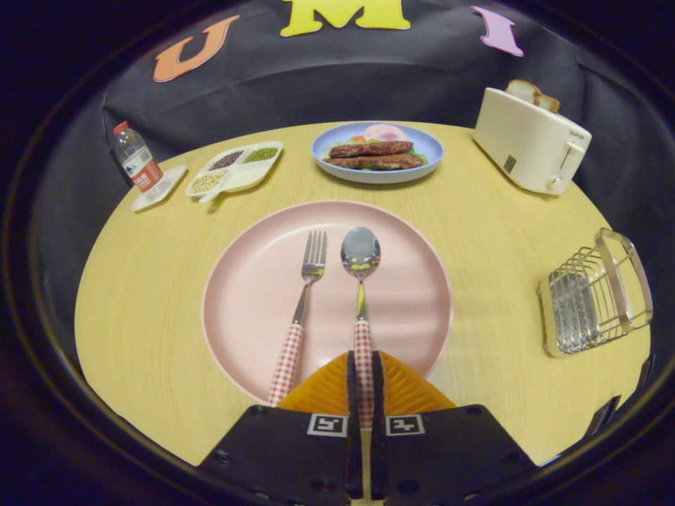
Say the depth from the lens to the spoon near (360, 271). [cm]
Its depth is about 19.3 centimeters.

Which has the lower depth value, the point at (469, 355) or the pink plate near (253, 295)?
The point at (469, 355).

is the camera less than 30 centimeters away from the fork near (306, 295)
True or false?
true

